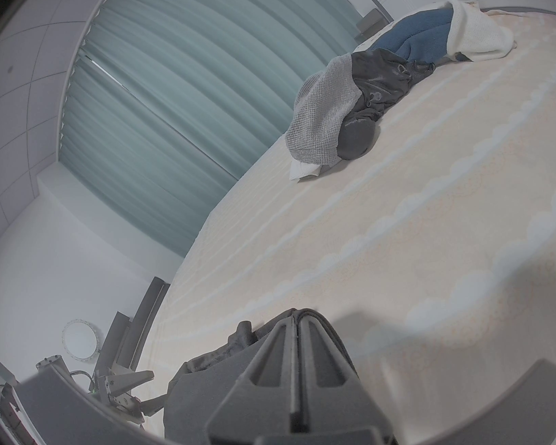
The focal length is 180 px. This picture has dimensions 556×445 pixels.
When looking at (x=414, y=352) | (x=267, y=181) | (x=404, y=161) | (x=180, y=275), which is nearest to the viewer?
(x=414, y=352)

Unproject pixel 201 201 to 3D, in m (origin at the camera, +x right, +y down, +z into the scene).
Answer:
(-0.817, -0.228, 1.830)

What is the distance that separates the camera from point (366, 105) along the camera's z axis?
0.228 meters

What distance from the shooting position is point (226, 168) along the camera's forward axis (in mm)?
1591

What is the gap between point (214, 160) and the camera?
1.543 meters

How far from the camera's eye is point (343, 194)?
19.3 centimetres

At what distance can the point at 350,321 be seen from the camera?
0.103 m

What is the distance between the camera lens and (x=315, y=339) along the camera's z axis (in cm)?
6.7

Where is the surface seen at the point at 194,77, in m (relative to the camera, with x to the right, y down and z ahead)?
(-0.680, -1.141, 1.098)

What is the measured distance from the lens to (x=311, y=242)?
18.8 cm

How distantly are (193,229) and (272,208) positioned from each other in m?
2.040

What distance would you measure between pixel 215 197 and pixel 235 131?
0.716m

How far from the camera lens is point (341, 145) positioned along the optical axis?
21.2 centimetres

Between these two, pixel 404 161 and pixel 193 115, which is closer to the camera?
pixel 404 161

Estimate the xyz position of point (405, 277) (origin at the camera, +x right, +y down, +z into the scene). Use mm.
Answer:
(79, 34, 91)

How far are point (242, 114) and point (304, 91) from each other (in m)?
1.243

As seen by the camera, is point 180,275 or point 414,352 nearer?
point 414,352

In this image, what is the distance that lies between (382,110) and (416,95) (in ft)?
0.200

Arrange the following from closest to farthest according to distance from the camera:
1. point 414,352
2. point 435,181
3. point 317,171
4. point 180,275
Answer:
point 414,352 < point 435,181 < point 317,171 < point 180,275

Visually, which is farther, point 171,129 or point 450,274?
point 171,129

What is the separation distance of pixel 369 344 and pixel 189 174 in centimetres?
189.9

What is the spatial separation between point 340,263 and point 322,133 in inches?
6.44

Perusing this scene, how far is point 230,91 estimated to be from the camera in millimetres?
1177
